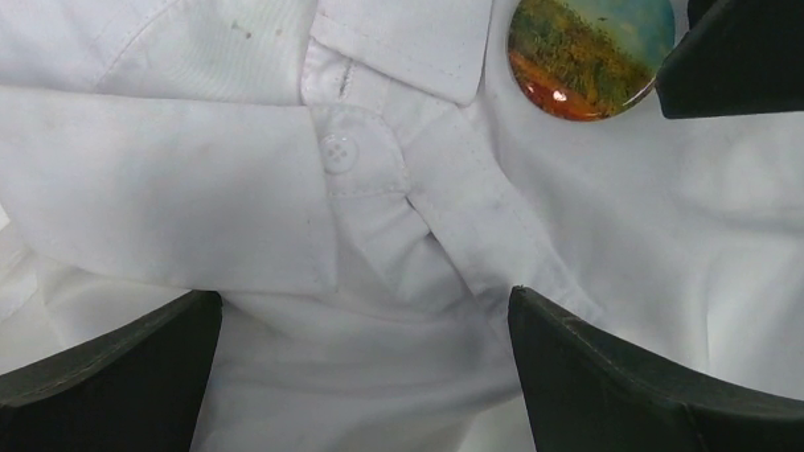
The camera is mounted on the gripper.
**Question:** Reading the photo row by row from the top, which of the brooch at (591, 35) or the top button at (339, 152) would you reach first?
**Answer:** The brooch

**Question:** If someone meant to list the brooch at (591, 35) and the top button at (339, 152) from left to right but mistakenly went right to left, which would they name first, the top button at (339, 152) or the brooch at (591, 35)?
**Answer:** The brooch

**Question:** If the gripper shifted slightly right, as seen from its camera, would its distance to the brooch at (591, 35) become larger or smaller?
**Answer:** Smaller

